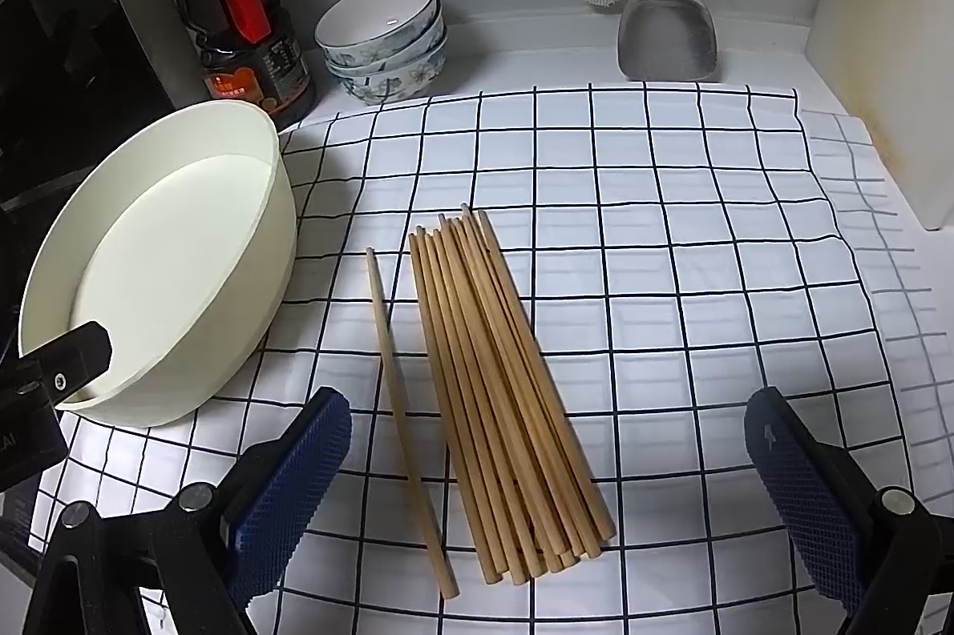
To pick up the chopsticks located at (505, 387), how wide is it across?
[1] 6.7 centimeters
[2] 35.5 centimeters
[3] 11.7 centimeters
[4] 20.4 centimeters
1
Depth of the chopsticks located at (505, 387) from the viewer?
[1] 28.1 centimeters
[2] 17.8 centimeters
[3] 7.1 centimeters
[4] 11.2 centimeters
1
